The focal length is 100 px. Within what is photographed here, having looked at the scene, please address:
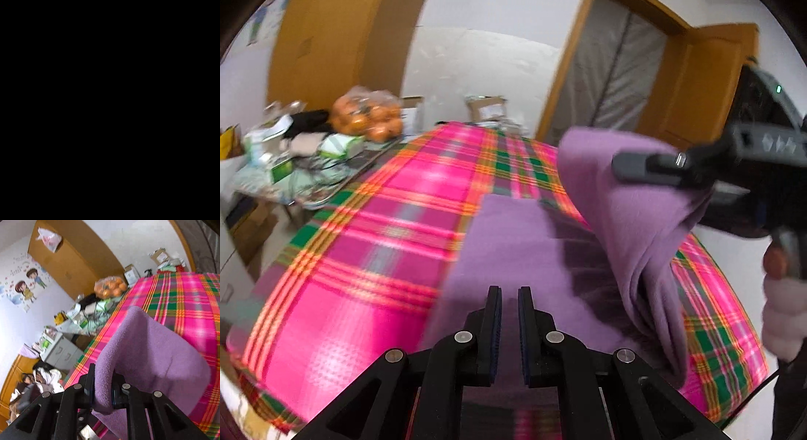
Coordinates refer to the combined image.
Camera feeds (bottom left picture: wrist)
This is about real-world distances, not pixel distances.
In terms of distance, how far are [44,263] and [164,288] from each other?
1.66 metres

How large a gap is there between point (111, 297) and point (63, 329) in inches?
32.17

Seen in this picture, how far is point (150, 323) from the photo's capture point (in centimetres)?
16.1

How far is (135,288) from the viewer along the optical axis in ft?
1.80

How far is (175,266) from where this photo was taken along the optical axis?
29.69 inches

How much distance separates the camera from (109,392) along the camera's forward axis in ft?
0.25

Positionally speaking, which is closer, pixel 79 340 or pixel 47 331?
pixel 47 331

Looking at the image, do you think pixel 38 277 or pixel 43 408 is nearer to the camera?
pixel 43 408

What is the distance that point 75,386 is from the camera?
74 mm

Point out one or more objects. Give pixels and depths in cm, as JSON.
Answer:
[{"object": "garment", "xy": [145, 352], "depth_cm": 15.4}]

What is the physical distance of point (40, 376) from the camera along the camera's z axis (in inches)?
35.96

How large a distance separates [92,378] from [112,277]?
920 millimetres

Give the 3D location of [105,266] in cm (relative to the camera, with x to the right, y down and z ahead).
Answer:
(-4.1, -78.0, 111.2)

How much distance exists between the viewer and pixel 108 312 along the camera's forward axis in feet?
2.65

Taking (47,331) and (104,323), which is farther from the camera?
(47,331)

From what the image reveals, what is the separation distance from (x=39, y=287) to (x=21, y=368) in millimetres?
1244

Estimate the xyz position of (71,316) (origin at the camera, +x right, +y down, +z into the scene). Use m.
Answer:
(-0.395, -0.141, 1.010)

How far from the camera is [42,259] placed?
105.3cm
